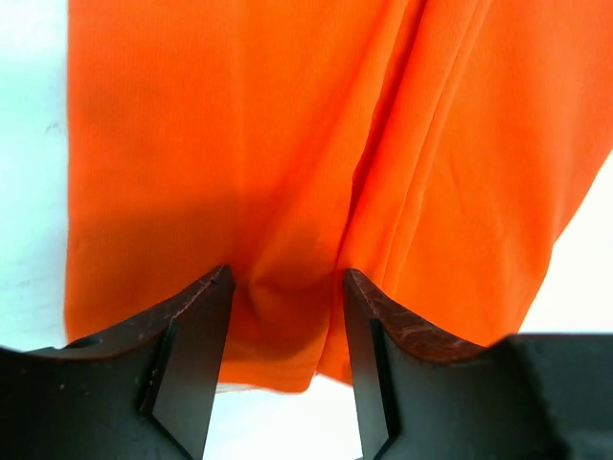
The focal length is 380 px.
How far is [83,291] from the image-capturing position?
139 mm

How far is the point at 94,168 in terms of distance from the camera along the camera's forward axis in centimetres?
12.5

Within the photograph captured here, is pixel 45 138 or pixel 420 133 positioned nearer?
pixel 45 138

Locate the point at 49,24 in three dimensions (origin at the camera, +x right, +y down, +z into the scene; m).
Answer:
(-0.073, -0.061, 0.109)

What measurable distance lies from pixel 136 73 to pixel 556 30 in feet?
0.51

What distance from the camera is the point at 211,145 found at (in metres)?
0.13

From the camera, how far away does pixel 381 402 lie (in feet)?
0.25

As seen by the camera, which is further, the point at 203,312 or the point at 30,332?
the point at 30,332

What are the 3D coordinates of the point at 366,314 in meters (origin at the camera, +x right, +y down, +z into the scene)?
(0.017, 0.021, 0.096)

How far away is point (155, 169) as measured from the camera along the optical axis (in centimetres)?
13.0

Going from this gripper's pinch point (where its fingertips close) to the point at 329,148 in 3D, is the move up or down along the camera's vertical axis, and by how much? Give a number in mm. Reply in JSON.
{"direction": "up", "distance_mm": 49}

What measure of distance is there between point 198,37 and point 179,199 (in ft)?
0.18

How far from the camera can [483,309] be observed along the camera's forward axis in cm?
18.7

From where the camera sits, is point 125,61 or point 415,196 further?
point 415,196

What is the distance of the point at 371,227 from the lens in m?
0.15

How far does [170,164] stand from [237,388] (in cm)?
11.2

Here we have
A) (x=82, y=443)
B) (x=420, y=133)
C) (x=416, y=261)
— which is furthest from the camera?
(x=416, y=261)

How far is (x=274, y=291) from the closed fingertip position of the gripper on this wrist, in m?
0.01

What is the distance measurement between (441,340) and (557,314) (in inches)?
7.68

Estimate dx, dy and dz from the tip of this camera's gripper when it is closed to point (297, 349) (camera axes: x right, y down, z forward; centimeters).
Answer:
(0.5, 3.3, 1.1)

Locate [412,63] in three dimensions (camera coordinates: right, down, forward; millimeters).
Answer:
(42, -63, 139)

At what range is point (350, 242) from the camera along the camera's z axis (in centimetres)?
15.4

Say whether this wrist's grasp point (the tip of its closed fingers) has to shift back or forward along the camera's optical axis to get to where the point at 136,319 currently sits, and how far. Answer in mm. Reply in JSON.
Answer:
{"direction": "back", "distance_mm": 57}

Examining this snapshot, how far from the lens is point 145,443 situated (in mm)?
74

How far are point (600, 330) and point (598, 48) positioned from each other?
181 millimetres

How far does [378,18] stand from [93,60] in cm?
9.4

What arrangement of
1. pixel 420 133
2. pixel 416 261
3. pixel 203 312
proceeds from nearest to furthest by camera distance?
pixel 203 312 < pixel 420 133 < pixel 416 261
